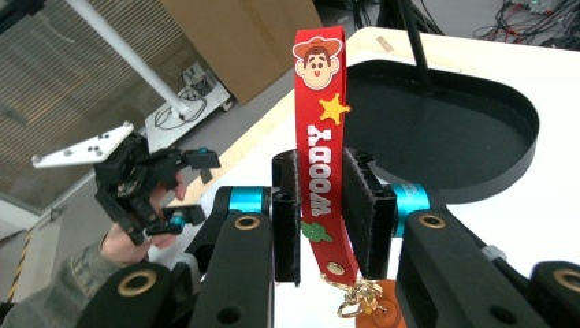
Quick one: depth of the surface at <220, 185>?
495 mm
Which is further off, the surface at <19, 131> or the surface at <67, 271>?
The surface at <19, 131>
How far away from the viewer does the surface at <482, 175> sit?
293 mm
